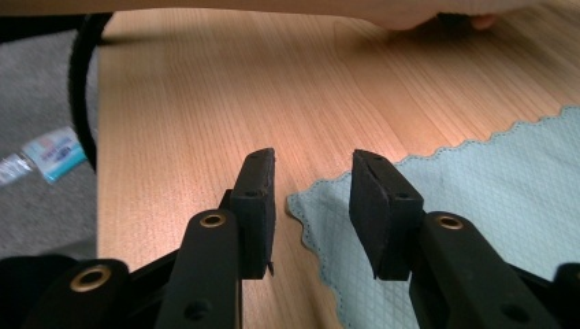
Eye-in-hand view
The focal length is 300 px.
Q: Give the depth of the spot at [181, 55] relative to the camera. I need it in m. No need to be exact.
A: about 0.17 metres
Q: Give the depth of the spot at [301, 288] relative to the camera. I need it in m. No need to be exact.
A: about 0.10 metres
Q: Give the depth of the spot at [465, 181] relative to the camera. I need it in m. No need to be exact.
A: about 0.12 metres
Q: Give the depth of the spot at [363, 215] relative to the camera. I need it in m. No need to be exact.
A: about 0.09 metres
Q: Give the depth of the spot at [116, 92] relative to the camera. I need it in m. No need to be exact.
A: about 0.15 metres
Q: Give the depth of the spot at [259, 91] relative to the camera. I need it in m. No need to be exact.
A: about 0.15 metres
